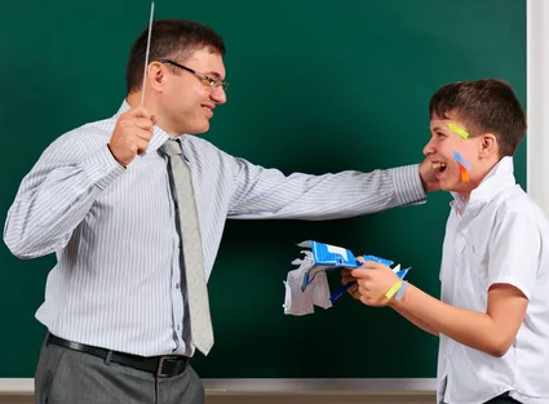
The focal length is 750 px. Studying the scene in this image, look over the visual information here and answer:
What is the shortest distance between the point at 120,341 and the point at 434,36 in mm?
1447

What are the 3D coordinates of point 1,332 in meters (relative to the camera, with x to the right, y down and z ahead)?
(-0.89, 0.43, 2.39)

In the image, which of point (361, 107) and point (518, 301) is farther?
point (361, 107)

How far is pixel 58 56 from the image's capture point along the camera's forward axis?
243 centimetres

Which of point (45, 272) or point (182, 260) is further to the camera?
point (45, 272)

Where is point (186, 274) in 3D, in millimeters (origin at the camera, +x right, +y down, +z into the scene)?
(-221, 182, 1861)

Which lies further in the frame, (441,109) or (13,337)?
(13,337)

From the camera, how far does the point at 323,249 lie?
1826 mm

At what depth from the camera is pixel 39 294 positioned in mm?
2408

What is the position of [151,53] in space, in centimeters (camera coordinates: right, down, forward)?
(-32, -39, 197)

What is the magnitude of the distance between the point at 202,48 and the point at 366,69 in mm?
699

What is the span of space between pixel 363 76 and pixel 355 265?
2.88ft

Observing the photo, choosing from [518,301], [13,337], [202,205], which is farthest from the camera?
[13,337]

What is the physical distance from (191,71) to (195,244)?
457 mm

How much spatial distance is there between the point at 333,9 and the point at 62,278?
127 cm

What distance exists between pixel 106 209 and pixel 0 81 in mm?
883

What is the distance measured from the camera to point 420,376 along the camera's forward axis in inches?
96.5

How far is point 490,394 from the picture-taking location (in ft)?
5.60

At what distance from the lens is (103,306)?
70.7 inches

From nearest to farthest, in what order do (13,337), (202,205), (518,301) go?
(518,301) → (202,205) → (13,337)

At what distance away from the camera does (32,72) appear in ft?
7.96

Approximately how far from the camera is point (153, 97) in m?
1.96

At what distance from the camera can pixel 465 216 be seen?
1.83 metres
